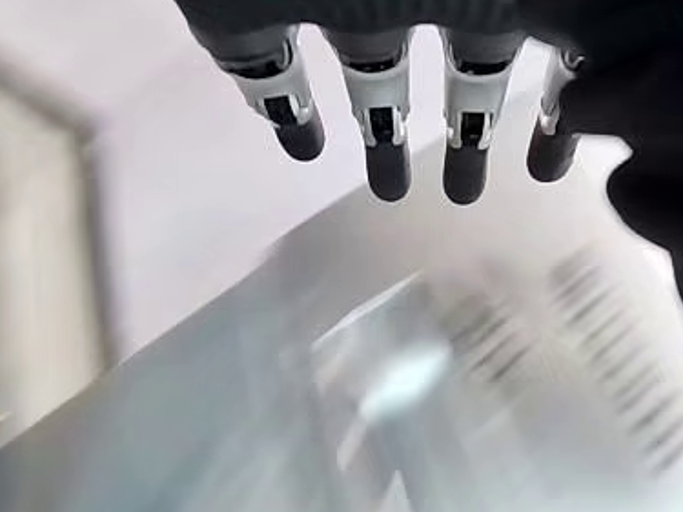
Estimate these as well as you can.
Compared to the spot at <587, 472>, how much farther from the lens is the spot at <388, 449>?
(A) 3 mm (B) 29 mm (C) 7 mm (D) 14 mm
(B) 29 mm
How much distance lies between the spot at <306, 403> and the spot at <587, 472>, point to point?
(A) 197 mm (B) 100 mm
(B) 100 mm
Is it more than 430 mm from the camera to the spot at <206, 476>?
(A) No (B) Yes
(A) No
The spot at <188, 494> — depth?
(A) 222 mm (B) 725 mm (C) 401 mm
(A) 222 mm
